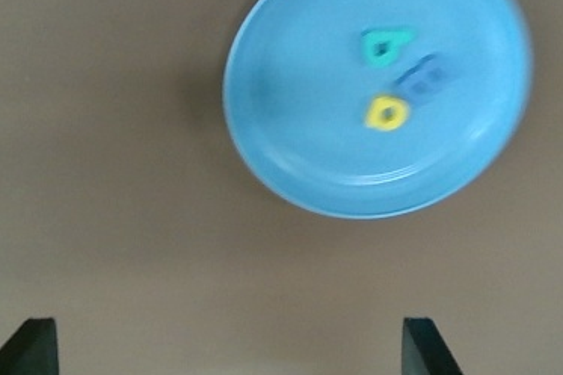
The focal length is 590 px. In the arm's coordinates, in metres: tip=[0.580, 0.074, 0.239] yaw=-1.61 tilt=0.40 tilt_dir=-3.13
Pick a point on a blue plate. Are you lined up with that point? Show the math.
Blue plate: at (379, 71)
Where the gripper would land: (241, 43)
Gap right in the picture ≈ 0.091 m
Gap up in the picture ≈ -0.029 m
Picture right, in the arm's axes = (cos(yaw), sin(yaw)) = (cos(-1.61), sin(-1.61)) = (-0.039, -0.999)
Picture up, in the arm's axes = (-sin(yaw), cos(yaw)) = (0.999, -0.039)
Move = gap right * picture right + gap up * picture up = 0.091 * (-0.039, -0.999) + (-0.029) * (0.999, -0.039) = (-0.033, -0.090) m
Goal = tip + move = (0.580, 0.074) + (-0.033, -0.090) = (0.547, -0.016) m
Distance to move = sqrt((-0.033)^2 + (-0.090)^2) = 0.096 m
Lined up (within 0.02 m)? 0.096 >= 0.02, so no
